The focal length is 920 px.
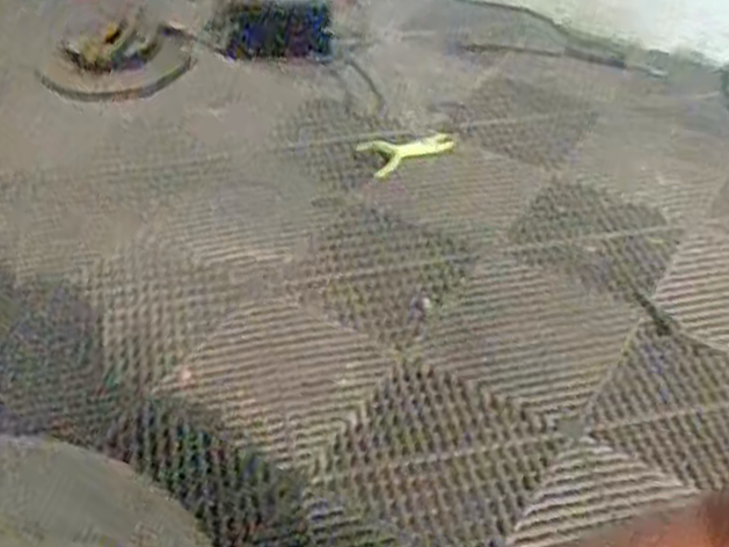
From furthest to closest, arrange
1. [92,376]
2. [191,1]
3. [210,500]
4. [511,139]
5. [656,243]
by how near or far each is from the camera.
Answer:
1. [191,1]
2. [511,139]
3. [656,243]
4. [92,376]
5. [210,500]

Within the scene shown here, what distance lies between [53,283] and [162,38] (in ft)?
1.379

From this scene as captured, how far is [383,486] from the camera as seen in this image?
0.861 m

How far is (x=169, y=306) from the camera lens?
1021 mm

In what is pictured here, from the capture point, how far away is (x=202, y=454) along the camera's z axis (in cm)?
88.8

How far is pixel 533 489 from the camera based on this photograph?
2.830 feet

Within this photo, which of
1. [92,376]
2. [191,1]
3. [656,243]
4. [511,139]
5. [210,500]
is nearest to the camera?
[210,500]

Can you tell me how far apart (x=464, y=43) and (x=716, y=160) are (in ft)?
1.262

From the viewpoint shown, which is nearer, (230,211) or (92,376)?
(92,376)

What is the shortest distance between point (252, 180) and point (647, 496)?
0.580 m

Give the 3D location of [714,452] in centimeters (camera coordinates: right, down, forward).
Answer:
(33.9, 17.3, 88.3)

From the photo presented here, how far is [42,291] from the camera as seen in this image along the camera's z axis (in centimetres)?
101.6

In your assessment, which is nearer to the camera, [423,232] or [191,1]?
[423,232]

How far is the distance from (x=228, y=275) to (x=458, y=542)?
0.410 m

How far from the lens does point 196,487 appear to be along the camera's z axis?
86.4 cm

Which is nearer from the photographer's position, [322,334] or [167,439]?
[167,439]

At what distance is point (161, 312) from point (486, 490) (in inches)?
15.91

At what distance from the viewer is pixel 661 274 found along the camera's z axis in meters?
1.060

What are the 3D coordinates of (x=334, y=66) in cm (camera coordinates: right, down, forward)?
(-4.2, -29.0, 129.9)

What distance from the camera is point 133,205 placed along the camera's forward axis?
109.7 cm

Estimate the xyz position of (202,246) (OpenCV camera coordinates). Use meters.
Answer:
(-0.188, -0.032, 1.079)

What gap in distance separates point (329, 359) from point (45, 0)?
0.768m

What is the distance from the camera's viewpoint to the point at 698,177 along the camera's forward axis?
1147 mm
